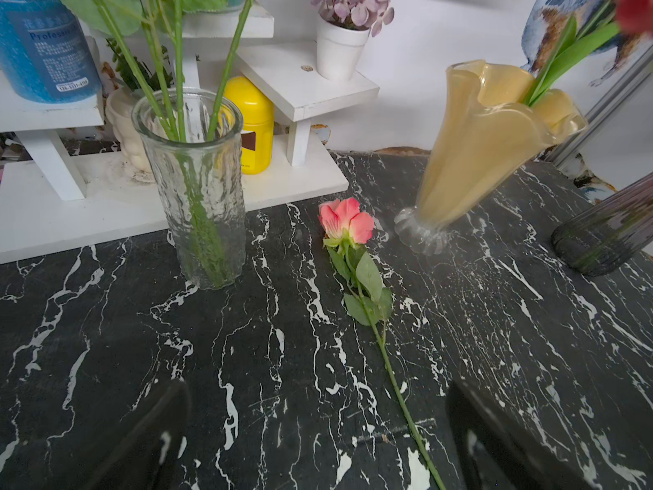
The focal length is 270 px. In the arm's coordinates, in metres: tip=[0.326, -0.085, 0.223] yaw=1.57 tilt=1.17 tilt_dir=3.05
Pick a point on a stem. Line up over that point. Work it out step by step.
Stem: pixel (381, 342)
Going straight down, the gripper lands at: (273, 450)
Offset right in the picture ≈ 0.118 m
Offset up in the picture ≈ 0.098 m
Picture right, in the arm's axes = (cos(yaw), sin(yaw)) = (cos(1.57), sin(1.57)) = (0.001, 1.000)
Picture up, in the arm's axes = (-sin(yaw), cos(yaw)) = (-1.000, 0.001)
Move = offset right * picture right + offset up * picture up = 0.118 * (0.001, 1.000) + 0.098 * (-1.000, 0.001) = (-0.098, 0.118) m
Goal = tip + move = (0.326, -0.085) + (-0.098, 0.118) = (0.228, 0.033) m
Distance to move = sqrt((-0.098)^2 + 0.118^2) = 0.153 m
Lined up before moving (within 0.02 m)? 0.153 >= 0.02, so no
